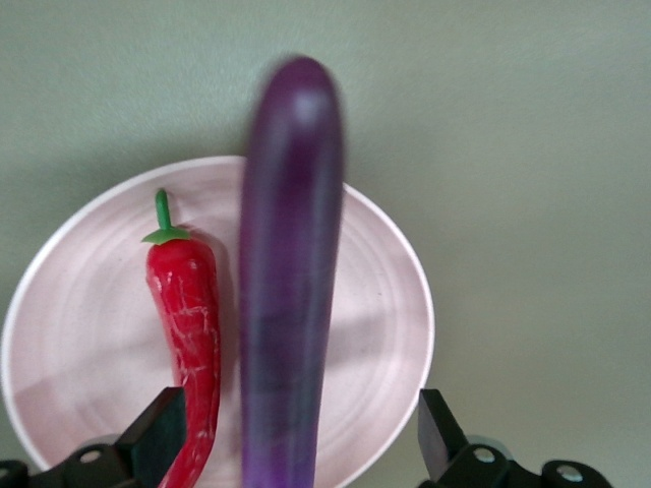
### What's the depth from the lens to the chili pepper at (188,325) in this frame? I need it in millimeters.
174 mm

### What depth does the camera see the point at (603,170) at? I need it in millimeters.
247 mm

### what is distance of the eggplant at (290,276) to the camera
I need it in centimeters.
17.8 cm

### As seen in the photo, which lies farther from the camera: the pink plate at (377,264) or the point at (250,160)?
the pink plate at (377,264)

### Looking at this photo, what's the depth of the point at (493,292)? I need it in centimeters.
24.9 cm

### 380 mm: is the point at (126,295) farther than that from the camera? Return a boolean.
false

